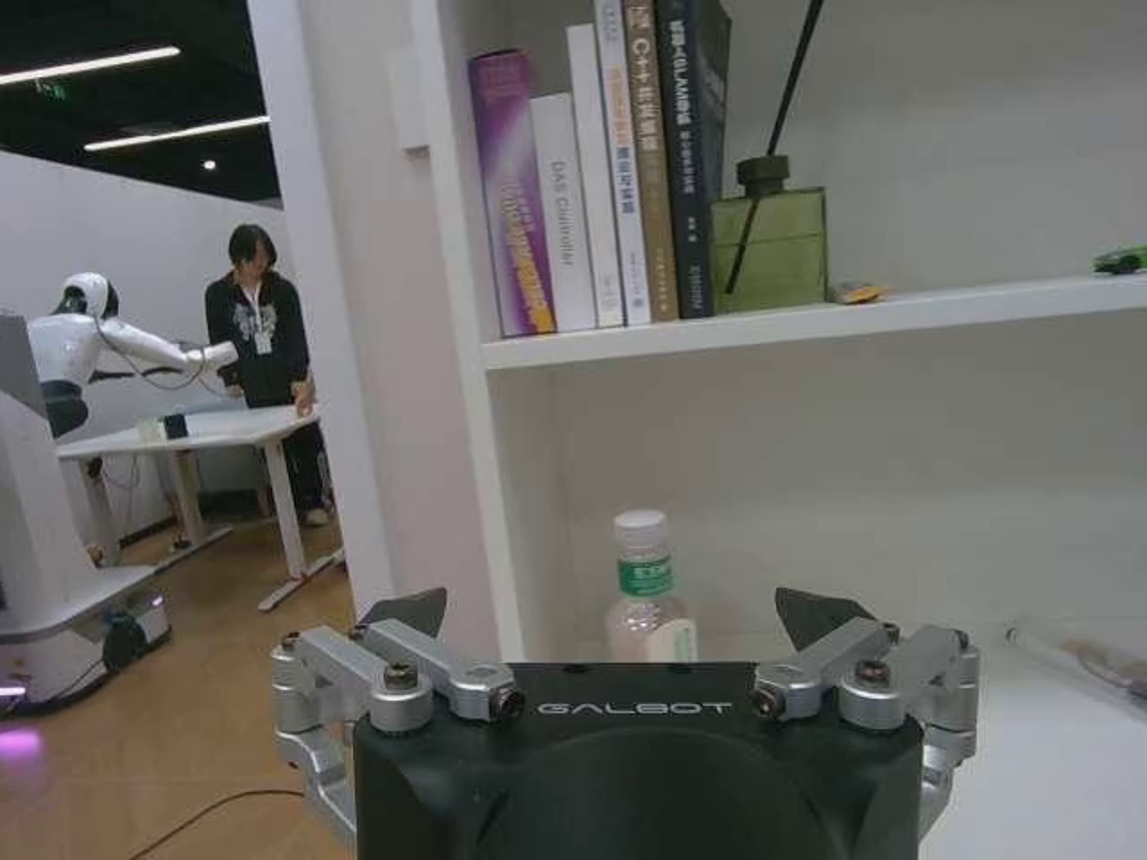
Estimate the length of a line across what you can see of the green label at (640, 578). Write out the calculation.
Real size ~ 3.8 cm
Opposite edges: (621, 580), (671, 576)
Size in pixels = sqrt((671 - 621)**2 + (580 - 576)**2) = 50 px
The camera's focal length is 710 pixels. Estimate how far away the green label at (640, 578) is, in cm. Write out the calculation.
Distance = focal length * real size / size in pixels = 710 * 3.8 / 50 = 54.0 cm
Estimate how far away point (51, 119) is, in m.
4.955
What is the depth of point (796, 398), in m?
0.703
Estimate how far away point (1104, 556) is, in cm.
69.0
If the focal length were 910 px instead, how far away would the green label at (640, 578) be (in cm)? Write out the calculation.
Distance = focal length * real size / size in pixels = 910 * 3.8 / 50 = 69.2 cm
